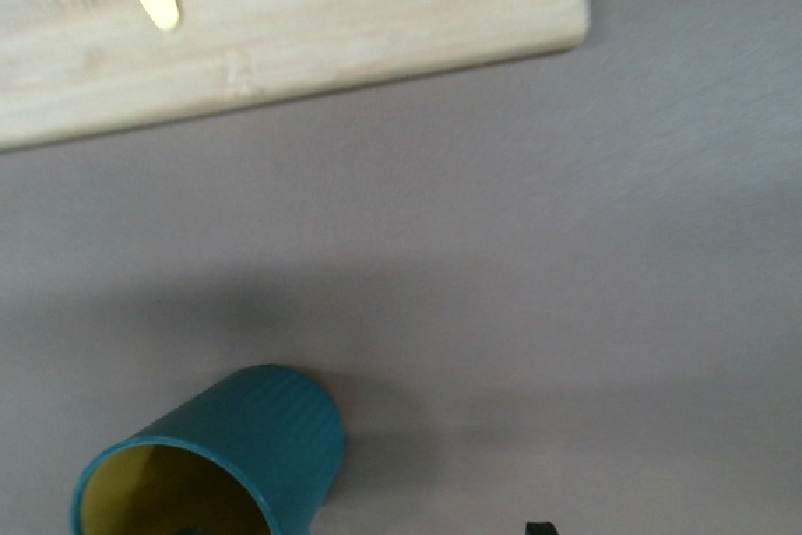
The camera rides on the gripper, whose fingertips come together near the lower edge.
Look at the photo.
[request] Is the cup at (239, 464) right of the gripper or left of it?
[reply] left
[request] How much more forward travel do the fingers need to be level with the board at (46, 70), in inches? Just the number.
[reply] 3
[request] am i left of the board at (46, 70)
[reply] no
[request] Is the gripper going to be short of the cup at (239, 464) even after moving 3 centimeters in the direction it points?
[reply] no
